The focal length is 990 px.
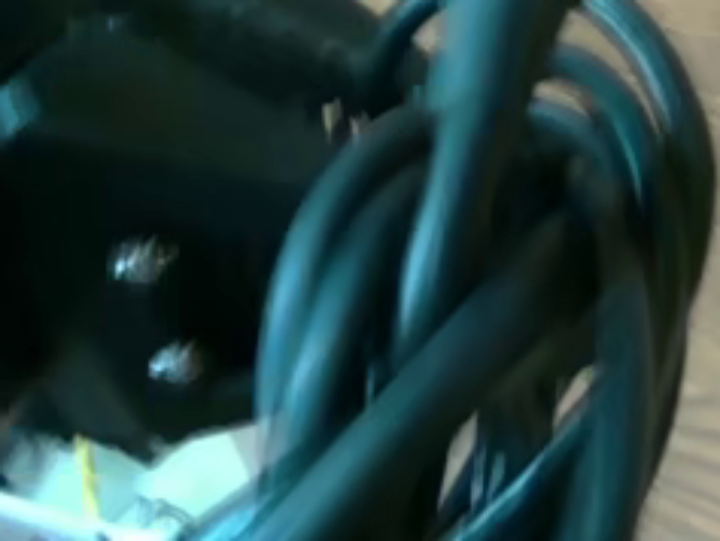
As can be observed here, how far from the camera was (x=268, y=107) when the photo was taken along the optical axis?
0.409 ft

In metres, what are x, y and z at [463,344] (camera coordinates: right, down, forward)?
(0.007, 0.005, 0.072)

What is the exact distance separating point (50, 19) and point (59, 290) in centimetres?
3.5

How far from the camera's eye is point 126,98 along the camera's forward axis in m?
0.118

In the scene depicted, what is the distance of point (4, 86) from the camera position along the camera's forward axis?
117 millimetres

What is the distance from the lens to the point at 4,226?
124 mm

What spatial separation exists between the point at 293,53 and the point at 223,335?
0.126ft

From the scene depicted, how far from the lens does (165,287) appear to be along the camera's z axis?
0.124 meters

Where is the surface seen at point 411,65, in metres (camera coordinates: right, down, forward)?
(0.007, -0.027, 0.129)

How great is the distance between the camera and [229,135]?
118 millimetres

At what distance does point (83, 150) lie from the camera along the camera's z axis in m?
0.113

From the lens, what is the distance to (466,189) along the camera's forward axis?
0.071 meters

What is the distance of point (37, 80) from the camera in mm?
117

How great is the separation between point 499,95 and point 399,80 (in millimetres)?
61

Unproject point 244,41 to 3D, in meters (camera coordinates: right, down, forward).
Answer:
(-0.015, -0.030, 0.128)
